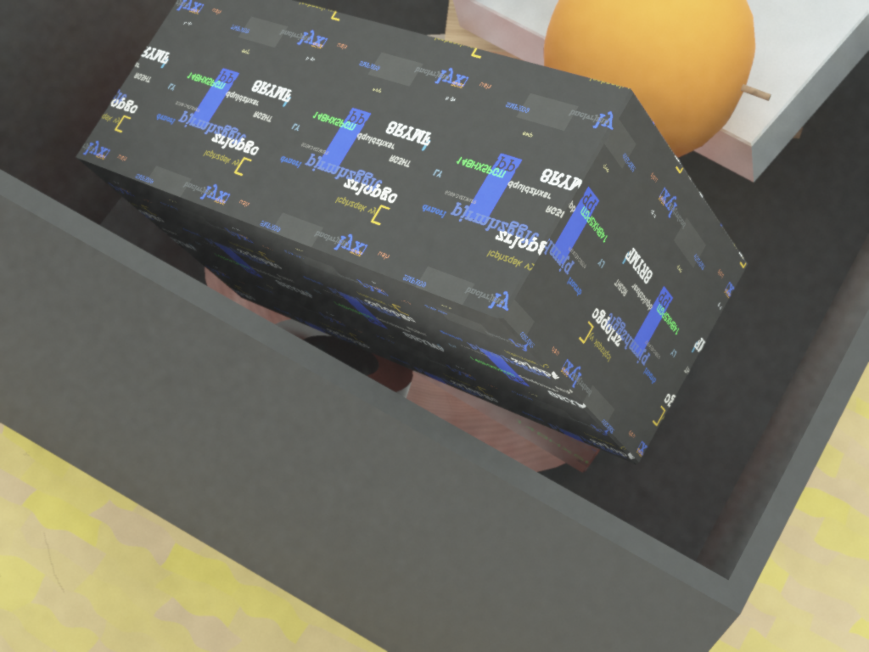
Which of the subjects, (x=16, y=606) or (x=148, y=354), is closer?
(x=148, y=354)

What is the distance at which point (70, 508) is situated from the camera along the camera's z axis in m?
0.69

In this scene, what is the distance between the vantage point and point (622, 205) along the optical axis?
0.46 m

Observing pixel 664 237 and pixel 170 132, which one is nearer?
pixel 664 237

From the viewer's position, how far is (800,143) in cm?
78.6

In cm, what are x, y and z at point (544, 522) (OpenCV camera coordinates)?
(3.0, 5.4, 48.0)

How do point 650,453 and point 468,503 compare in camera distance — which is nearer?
point 468,503

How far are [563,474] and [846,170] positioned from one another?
20.2 centimetres

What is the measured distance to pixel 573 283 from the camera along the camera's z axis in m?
0.45

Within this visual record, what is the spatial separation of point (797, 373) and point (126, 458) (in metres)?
0.27

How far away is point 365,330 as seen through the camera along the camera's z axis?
21.39 inches

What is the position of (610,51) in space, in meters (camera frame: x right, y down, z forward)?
(0.059, -0.091, 0.576)

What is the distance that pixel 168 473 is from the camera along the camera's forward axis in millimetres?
632

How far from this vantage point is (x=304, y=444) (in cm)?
53.1

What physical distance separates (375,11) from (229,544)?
0.27m

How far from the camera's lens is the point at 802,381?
64.0 cm

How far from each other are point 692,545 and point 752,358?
0.09 metres
